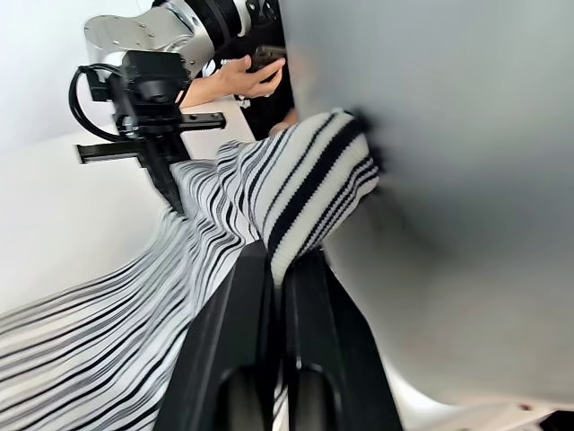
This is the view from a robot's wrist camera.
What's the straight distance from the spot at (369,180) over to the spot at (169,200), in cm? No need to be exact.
around 20 centimeters
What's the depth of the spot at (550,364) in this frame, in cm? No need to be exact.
around 7 centimeters
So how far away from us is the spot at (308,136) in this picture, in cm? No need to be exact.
around 7 centimeters
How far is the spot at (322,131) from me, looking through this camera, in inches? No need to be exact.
around 3 inches
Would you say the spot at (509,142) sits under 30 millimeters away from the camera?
no
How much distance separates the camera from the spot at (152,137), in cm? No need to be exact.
around 24 centimeters
